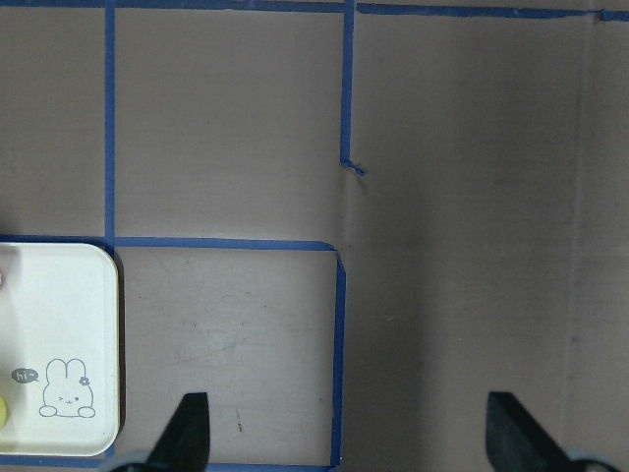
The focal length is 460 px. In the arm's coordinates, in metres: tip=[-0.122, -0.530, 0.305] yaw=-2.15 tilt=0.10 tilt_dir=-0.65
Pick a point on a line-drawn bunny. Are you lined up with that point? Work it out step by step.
Line-drawn bunny: pixel (69, 397)
Spot straight below the gripper: (329, 290)
Gap right in the picture ~ -0.277 m
Gap up in the picture ~ -0.107 m
Picture right, in the arm's axes = (cos(yaw), sin(yaw)) = (cos(-2.15), sin(-2.15)) = (-0.547, -0.837)
Picture up, in the arm's axes = (-sin(yaw), cos(yaw)) = (0.837, -0.547)
Move = gap right * picture right + gap up * picture up = -0.277 * (-0.547, -0.837) + (-0.107) * (0.837, -0.547) = (0.062, 0.290) m
Goal = tip + move = (-0.122, -0.530) + (0.062, 0.290) = (-0.060, -0.240) m
Distance to move = sqrt(0.062**2 + 0.290**2) = 0.297 m
Lined up (within 0.02 m)? 0.297 >= 0.02, so no
